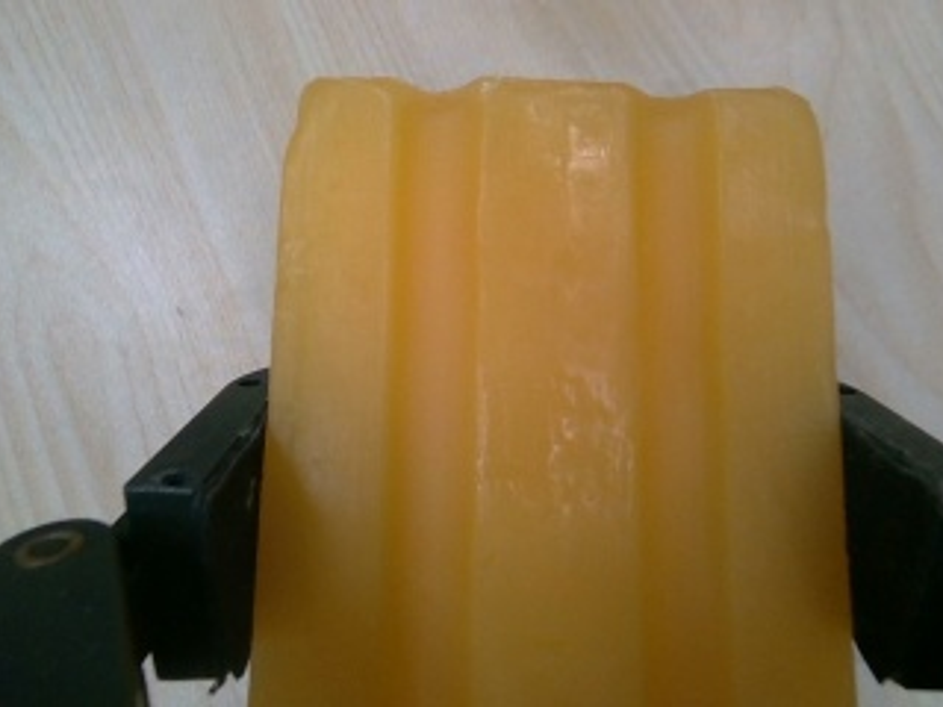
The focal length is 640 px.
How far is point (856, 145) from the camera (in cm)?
14.6
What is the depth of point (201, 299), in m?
0.138
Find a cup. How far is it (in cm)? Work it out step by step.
Position in the image: (540, 410)
Edge pixels: (269, 393), (835, 393)
Size in the image = 835 - 269 = 566 px
Actual size ≈ 6.9 cm
Depth = focal length × actual size / size in the image = 640 × 6.9 / 566 = 7.8 cm
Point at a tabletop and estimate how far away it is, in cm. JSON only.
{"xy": [25, 222], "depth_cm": 13.9}
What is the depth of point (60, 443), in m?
0.133
